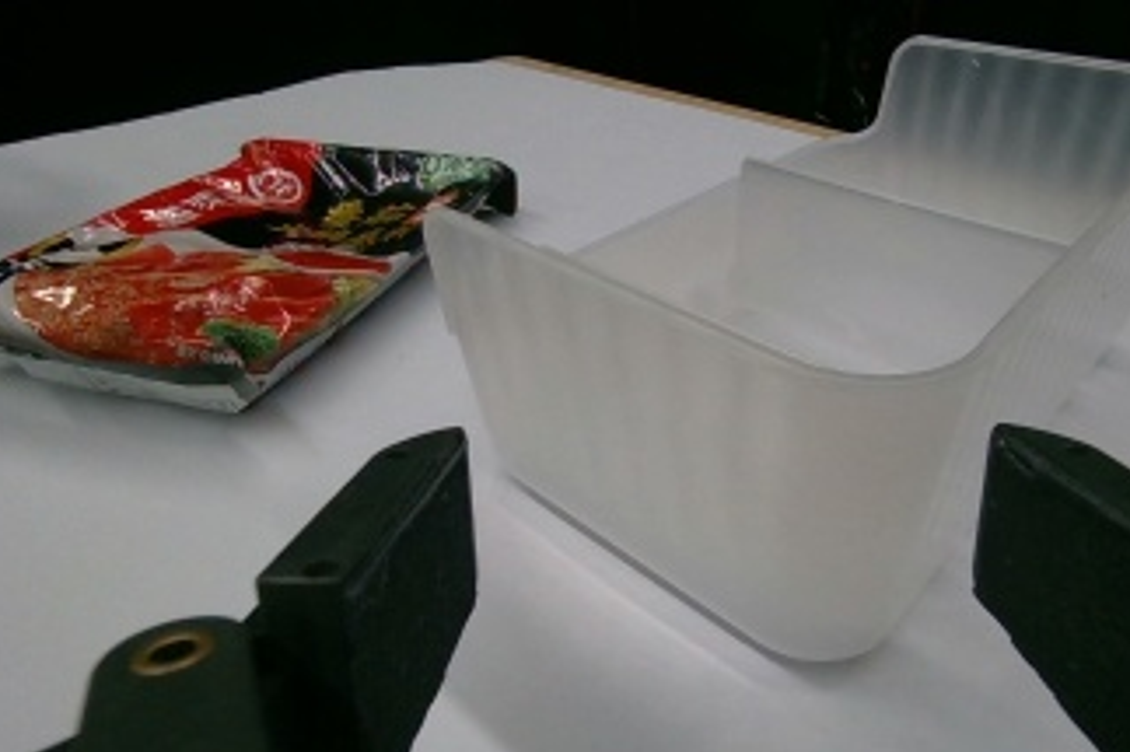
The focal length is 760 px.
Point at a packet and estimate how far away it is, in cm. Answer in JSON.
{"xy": [197, 278], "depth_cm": 26.2}
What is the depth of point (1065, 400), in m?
0.26
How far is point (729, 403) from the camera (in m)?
0.13
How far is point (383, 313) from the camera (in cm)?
31.7
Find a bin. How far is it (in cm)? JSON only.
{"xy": [760, 435], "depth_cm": 13.4}
